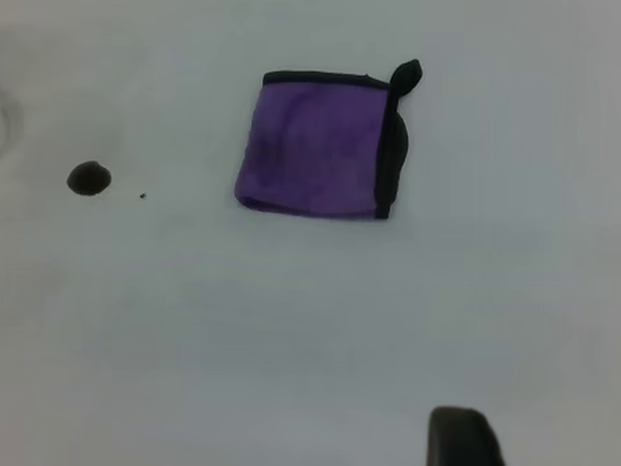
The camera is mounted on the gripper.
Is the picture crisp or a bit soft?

A bit soft

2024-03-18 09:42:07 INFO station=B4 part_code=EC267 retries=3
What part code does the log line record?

The log line records part code EC267.

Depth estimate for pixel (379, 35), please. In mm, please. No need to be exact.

662

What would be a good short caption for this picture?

Folded purple cloth on a pale surface

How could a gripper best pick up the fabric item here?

Pinch it by the small black loop or tab at its top right corner and lift gently.

